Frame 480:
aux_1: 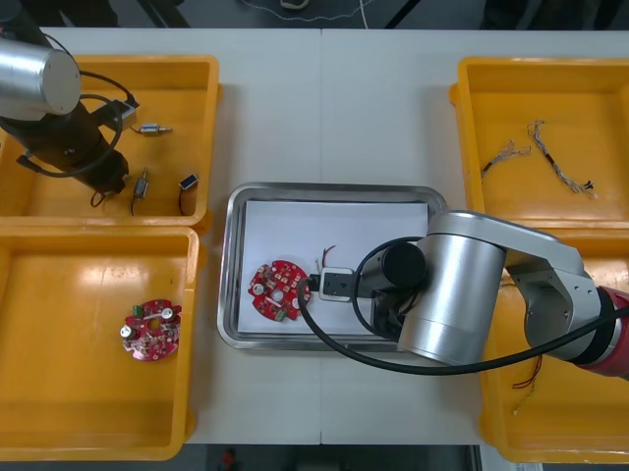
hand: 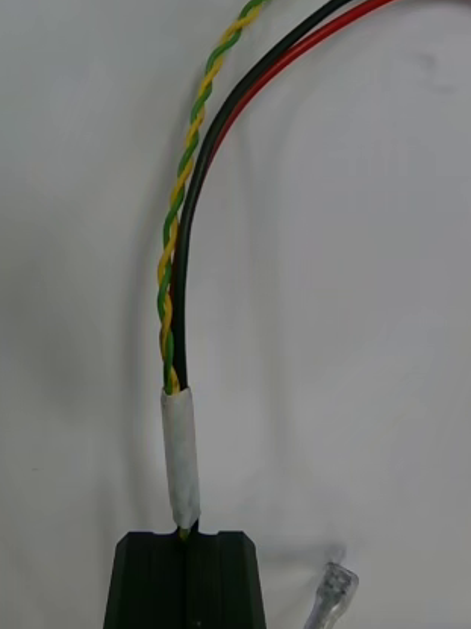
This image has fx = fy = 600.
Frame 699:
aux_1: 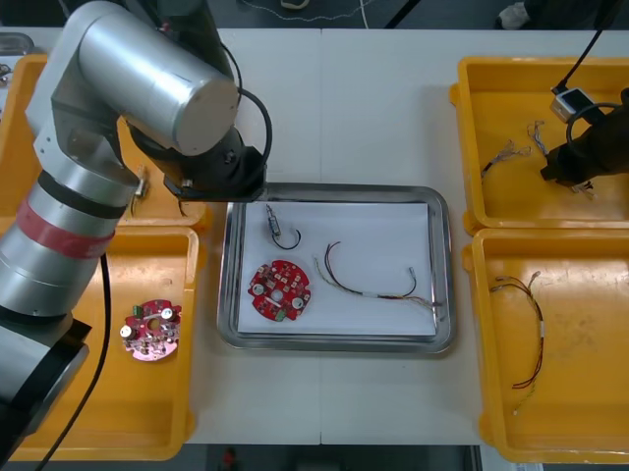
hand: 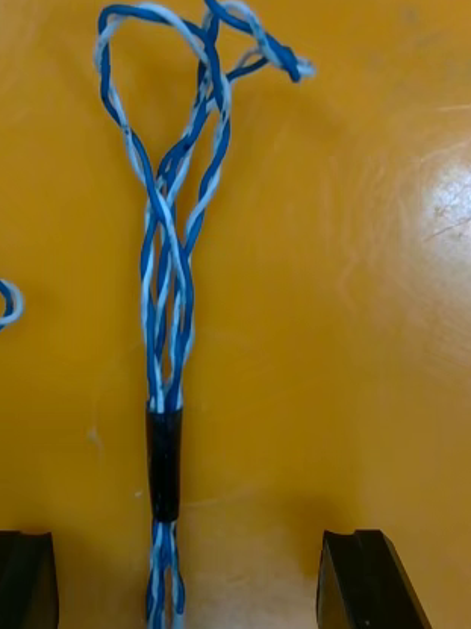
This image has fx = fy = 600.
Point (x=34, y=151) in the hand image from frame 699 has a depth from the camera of 8.9cm.
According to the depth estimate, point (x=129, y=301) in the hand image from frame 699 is 9.7cm from the camera.
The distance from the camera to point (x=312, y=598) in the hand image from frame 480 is 15.7cm.
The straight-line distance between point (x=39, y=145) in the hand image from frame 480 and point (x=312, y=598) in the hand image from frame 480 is 12.6cm.
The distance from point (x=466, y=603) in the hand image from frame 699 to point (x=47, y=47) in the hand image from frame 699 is 12.3cm.
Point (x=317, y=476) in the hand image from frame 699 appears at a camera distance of 10.9cm.
